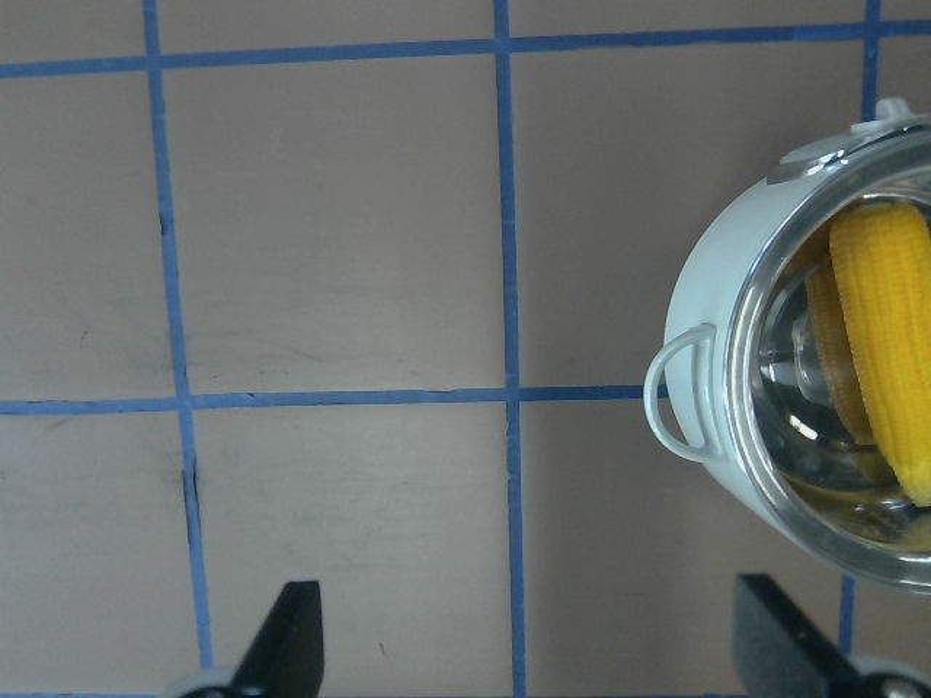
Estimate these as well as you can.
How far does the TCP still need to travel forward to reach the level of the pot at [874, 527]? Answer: About 22.7 centimeters.
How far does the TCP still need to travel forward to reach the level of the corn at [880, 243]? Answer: About 21.6 centimeters.
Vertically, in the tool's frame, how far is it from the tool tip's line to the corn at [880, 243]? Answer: 9.4 centimeters up.
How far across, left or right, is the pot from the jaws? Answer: 22.6 centimeters right.
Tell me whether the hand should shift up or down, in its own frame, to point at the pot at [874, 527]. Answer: Down.
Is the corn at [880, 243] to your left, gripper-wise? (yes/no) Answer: No.
